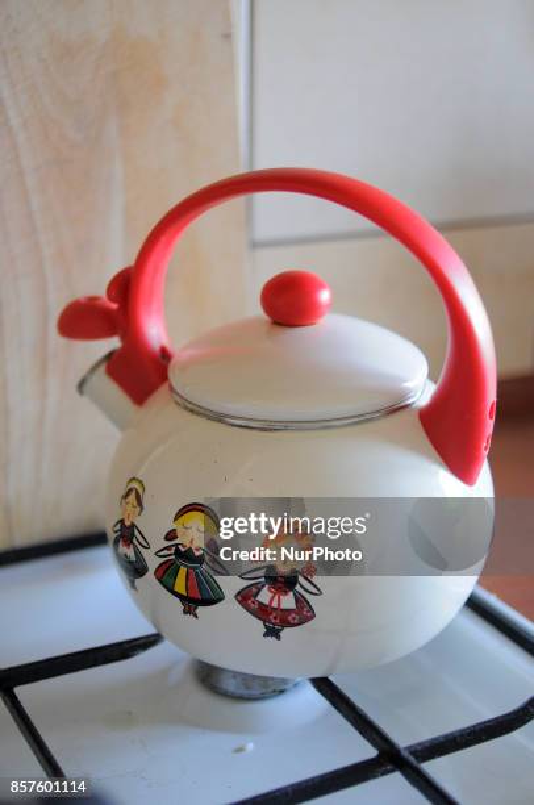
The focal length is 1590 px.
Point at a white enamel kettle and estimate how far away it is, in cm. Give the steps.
Location: (287, 445)
Edge pixels: (279, 674), (295, 169)
Span in pixels = sqrt((295 - 279)^2 + (674 - 169)^2) = 505 px
Real span ≈ 24.1 cm
Distance = focal length * real span / span in pixels = 1590 * 24.1 / 505 = 75.9 cm
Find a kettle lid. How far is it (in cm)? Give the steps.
Location: (297, 363)
Edge pixels: (171, 366), (424, 361)
Span in pixels = sqrt((424 - 171)^2 + (366 - 361)^2) = 253 px
Real span ≈ 12.2 cm
Distance = focal length * real span / span in pixels = 1590 * 12.2 / 253 = 76.7 cm
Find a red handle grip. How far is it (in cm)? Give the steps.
Location: (450, 275)
Edge pixels: (142, 251), (493, 354)
Span in pixels = sqrt((493 - 142)^2 + (354 - 251)^2) = 366 px
Real span ≈ 17.4 cm
Distance = focal length * real span / span in pixels = 1590 * 17.4 / 366 = 75.6 cm
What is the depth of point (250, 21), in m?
0.977
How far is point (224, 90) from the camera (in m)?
0.945
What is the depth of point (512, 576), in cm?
96.6
